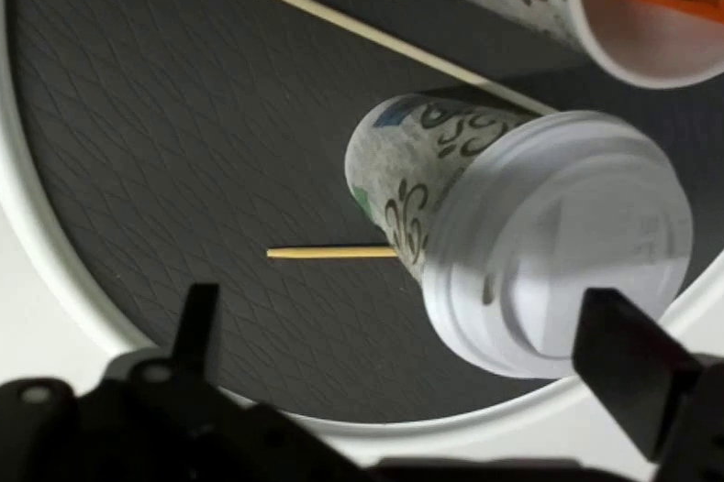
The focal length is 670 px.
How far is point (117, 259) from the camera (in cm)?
30.3
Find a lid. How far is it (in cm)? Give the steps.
Location: (562, 221)
Edges: (434, 326), (670, 165)
Size in the image = sqrt((670 - 434)**2 + (326 - 165)**2) = 286 px
Physical size ~ 8.4 cm
Depth = focal length * physical size / size in the image = 670 * 8.4 / 286 = 19.7 cm
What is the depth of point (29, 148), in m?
0.273
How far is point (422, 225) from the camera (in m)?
0.223
